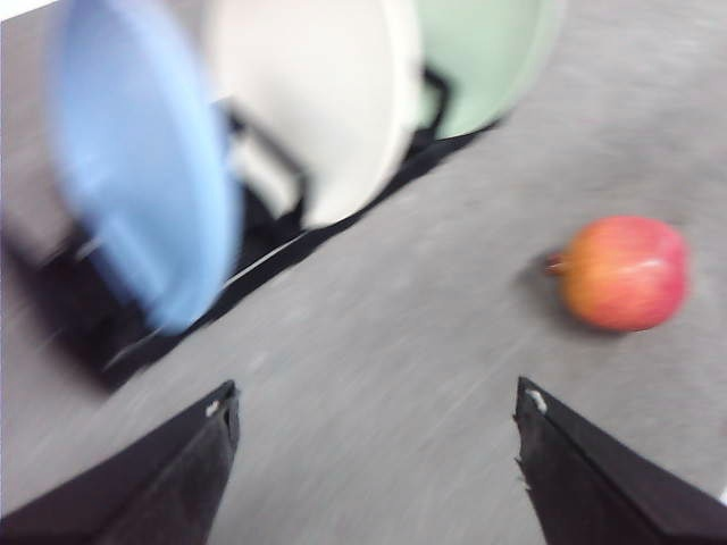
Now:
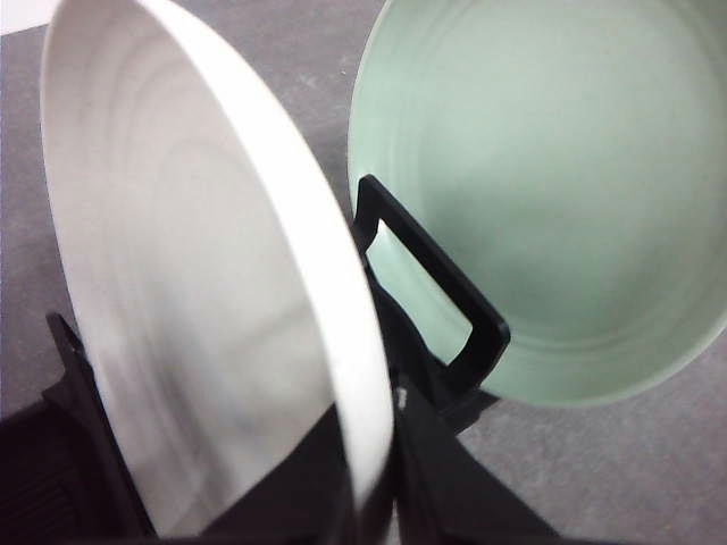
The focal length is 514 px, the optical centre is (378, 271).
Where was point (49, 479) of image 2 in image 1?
hidden
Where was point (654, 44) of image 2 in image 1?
out of view
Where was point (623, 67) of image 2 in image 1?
out of view
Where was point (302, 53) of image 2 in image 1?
out of view
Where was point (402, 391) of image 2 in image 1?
on the gripper
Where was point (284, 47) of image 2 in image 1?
out of view
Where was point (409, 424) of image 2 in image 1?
on the gripper
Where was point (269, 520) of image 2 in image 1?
on the gripper
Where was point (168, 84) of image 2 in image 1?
out of view
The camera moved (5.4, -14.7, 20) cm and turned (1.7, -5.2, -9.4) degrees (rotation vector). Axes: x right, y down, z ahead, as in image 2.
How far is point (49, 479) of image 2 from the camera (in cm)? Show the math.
Match in image 1: hidden, so can't triangulate
Estimated depth: about 23.5 cm
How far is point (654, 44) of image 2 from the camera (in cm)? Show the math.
Match in image 1: out of view, so can't triangulate
Estimated depth: about 18.8 cm
